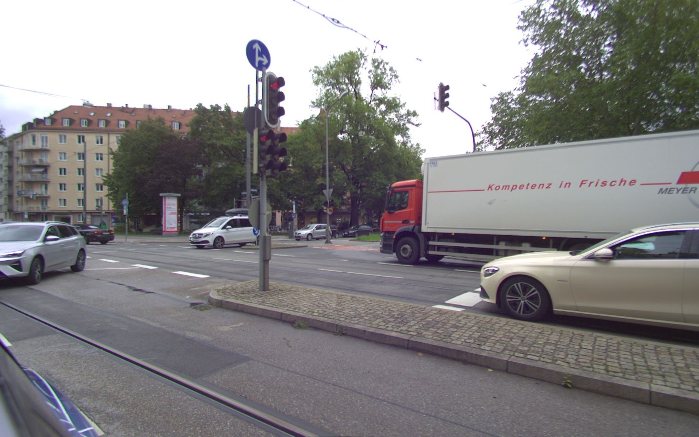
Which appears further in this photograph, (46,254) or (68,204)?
(68,204)

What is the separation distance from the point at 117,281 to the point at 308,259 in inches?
264

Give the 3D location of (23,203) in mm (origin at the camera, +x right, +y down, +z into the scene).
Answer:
(-58763, -2411, 66540)

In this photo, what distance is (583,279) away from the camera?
4.95 meters

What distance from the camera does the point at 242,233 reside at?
2248cm

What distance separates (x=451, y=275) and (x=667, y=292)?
5.60m

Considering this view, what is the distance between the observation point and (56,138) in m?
65.3

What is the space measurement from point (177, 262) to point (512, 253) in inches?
450

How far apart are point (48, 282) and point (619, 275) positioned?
1184 centimetres

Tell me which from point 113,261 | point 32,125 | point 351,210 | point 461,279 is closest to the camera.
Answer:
point 461,279

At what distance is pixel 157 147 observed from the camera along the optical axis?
40.9 meters

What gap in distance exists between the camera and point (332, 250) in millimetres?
20024

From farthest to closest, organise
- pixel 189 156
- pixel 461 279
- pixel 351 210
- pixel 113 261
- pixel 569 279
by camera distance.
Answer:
pixel 351 210 → pixel 189 156 → pixel 113 261 → pixel 461 279 → pixel 569 279

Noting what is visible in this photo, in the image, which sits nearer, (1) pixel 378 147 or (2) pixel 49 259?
(2) pixel 49 259

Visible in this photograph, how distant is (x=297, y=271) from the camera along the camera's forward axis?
1053cm

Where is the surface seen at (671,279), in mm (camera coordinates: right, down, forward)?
(3946, 727, 4371)

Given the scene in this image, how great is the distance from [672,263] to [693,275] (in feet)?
0.72

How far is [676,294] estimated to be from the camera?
4.33 meters

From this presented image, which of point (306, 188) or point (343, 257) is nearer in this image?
point (343, 257)

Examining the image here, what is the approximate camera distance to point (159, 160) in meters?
45.2

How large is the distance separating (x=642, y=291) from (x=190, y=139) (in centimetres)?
4374

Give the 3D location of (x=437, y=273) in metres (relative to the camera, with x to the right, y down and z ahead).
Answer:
(2.69, 1.57, 10.44)

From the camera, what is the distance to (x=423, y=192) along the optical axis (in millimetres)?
13112
